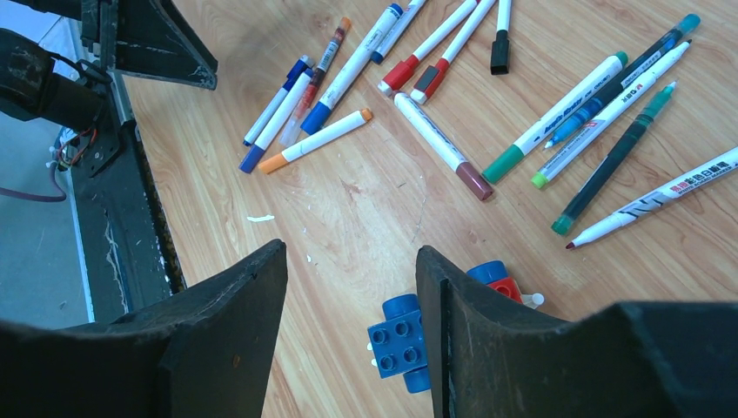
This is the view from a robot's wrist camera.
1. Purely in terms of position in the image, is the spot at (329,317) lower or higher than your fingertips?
lower
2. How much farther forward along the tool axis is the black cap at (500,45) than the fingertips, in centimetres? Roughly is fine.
20 cm
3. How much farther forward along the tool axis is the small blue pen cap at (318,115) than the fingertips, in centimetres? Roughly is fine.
21 cm
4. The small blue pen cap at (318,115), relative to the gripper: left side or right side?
left
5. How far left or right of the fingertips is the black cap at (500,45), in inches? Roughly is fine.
right by 4 in
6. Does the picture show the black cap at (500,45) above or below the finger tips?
above
